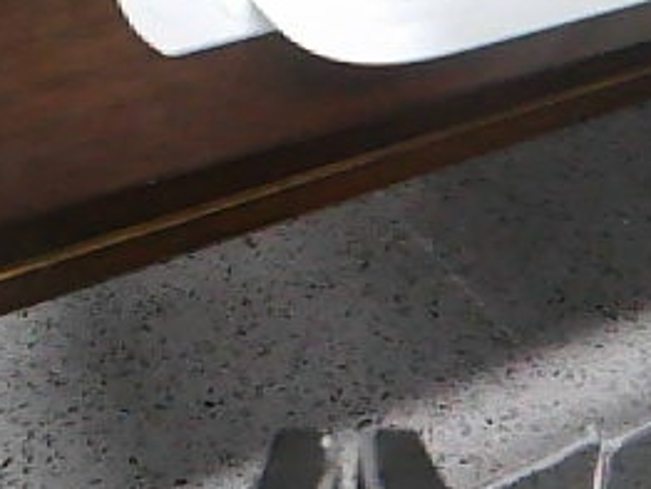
**Question:** how far away is the spot at 545,40 from the camera in this shot
Give it in centimeters. Tell me briefly.
**Answer:** Close to 22.9 cm.

**Question:** Okay, the spot at 155,445 versus the spot at 510,65: which one's closer to the camera? Tell me briefly.
**Answer:** The spot at 510,65 is nearer the lens.

**Question:** Give me the range from the camera to the spot at 619,103. Give it in centimeters. Tell me briefly.
**Answer:** It's 45.7 cm away.

**Question:** Looking at this photo, would you say the spot at 204,26 is nearer to the camera than the spot at 627,462? True or false?
**Answer:** true

**Question:** distance camera the spot at 212,408
Give it in centimeters. Tell me briefly.
**Answer:** Roughly 34.4 cm.

